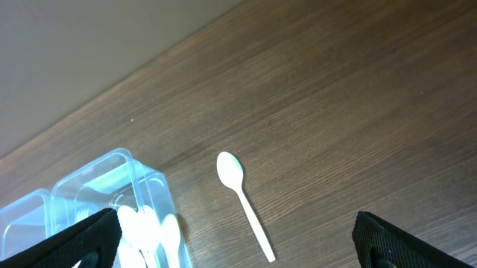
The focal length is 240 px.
How much does the wrist need to advance for the fingertips to be even with the white spoon at (229, 167)? In inches, please. 9.6
Give the lateral move that would center the gripper on the white spoon at (229, 167). In inches, please. Use signs: + is right. -0.5
